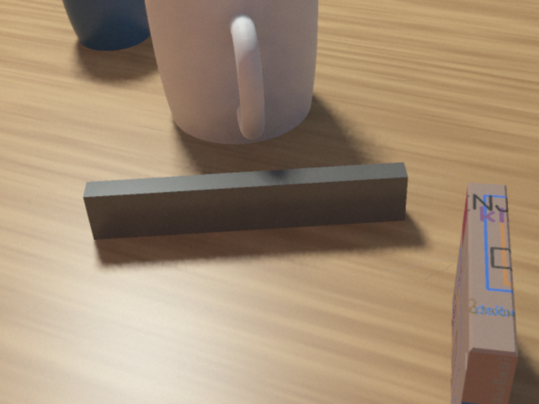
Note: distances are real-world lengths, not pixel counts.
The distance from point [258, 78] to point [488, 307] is 0.143 metres.
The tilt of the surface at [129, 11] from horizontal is 85°.
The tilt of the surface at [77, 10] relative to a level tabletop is 85°.
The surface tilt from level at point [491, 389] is 90°.
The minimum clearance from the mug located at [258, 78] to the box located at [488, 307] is 0.098 metres.
